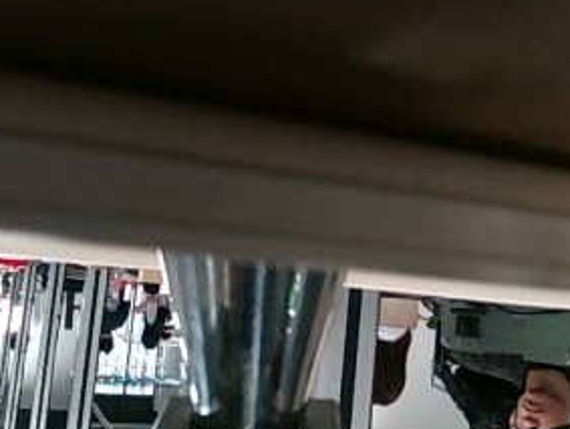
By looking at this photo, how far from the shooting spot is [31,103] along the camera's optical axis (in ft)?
0.198

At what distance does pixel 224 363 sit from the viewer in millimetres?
126

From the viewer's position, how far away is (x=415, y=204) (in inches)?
2.77

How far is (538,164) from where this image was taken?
0.264 feet

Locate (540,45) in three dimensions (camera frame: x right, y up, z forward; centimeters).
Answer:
(2.1, 1.4, 6.4)

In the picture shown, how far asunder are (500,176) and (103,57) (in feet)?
0.127

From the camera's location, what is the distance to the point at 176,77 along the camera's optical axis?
0.216 feet

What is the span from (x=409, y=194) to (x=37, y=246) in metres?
0.032

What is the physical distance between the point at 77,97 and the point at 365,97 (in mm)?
25

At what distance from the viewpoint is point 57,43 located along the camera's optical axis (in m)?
0.061

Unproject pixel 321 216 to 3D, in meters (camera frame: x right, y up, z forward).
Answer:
(0.003, 0.000, 0.067)

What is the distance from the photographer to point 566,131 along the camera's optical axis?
0.077 m

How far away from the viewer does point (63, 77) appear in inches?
2.58

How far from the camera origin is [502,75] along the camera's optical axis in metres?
0.068

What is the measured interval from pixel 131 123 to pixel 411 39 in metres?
0.024

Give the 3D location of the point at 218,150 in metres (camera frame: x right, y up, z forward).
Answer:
(-0.005, 0.005, 0.065)
